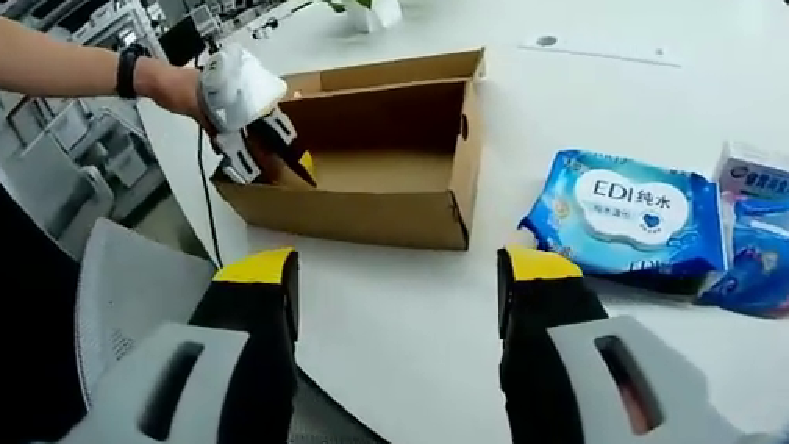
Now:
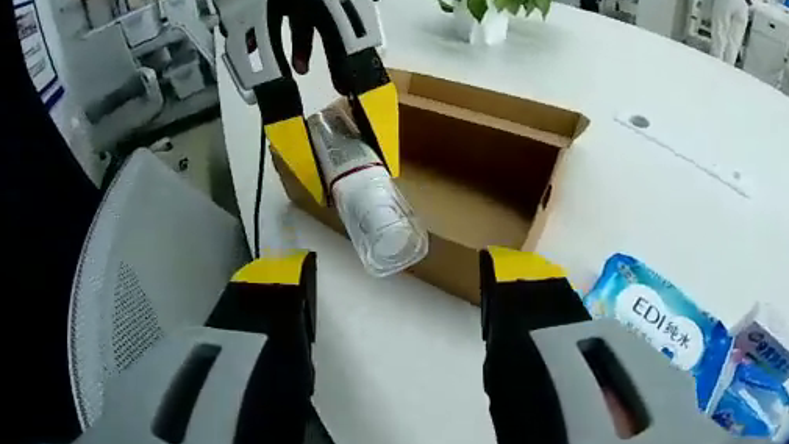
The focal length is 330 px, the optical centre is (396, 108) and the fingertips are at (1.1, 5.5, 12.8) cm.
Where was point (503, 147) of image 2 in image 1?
[413, 103]
